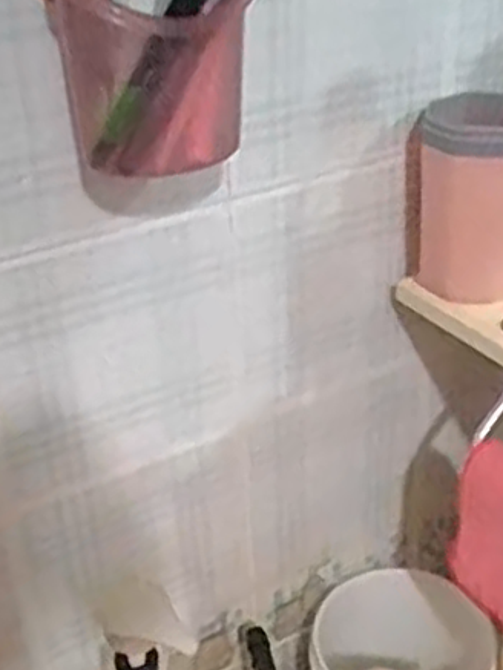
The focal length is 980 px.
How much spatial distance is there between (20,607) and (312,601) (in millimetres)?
233

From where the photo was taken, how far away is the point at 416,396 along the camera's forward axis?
679 millimetres

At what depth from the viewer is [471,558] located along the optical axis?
564 millimetres

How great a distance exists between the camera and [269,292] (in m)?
0.567

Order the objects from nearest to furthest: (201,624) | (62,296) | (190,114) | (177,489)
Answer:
1. (190,114)
2. (62,296)
3. (177,489)
4. (201,624)

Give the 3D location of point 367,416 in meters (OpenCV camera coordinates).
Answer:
(0.079, 0.055, 0.662)

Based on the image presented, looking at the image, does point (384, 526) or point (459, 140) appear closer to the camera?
point (459, 140)

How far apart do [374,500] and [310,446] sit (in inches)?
3.65

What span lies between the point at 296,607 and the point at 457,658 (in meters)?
0.127

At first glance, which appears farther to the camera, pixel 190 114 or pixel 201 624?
pixel 201 624

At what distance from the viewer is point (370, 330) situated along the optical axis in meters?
0.627

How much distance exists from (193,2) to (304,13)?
124mm

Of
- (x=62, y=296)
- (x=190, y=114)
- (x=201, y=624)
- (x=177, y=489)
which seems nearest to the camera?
(x=190, y=114)

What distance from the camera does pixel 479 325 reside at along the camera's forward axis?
0.545m

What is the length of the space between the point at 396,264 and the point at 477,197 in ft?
0.326

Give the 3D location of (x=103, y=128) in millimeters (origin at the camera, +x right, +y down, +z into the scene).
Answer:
(-63, -89, 421)

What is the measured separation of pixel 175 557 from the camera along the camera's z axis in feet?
2.065

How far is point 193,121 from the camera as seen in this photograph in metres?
0.412

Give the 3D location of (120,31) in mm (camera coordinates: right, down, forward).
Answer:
(-52, -120, 389)

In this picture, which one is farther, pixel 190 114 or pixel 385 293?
pixel 385 293

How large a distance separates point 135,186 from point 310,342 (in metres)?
0.170

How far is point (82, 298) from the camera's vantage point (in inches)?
20.02

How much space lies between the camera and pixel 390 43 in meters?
0.529
